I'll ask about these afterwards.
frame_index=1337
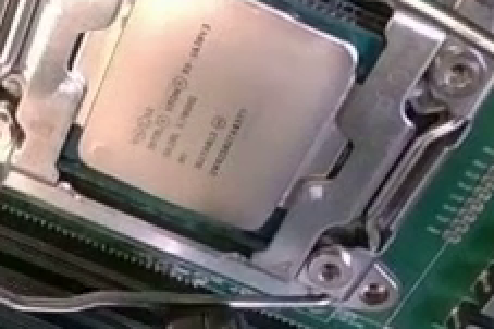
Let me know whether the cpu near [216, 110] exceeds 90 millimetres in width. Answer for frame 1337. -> no
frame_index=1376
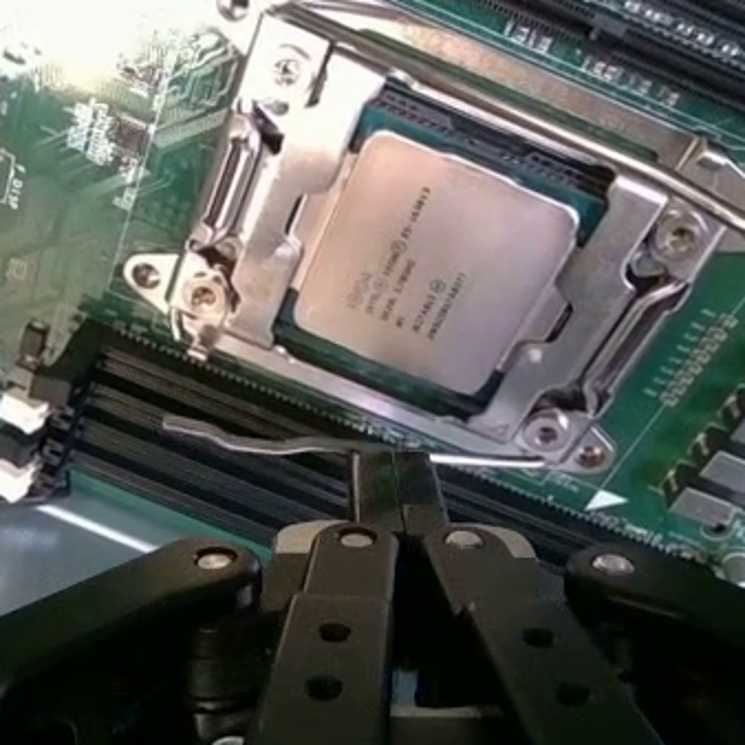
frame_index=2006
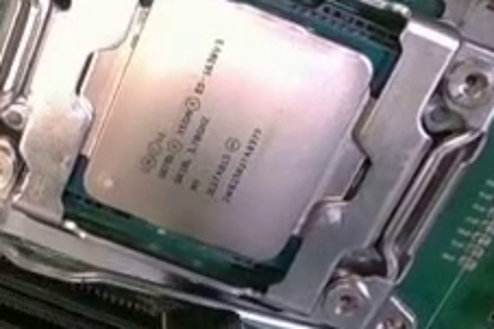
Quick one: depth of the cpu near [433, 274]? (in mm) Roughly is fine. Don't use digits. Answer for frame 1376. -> one hundred forty-eight millimetres
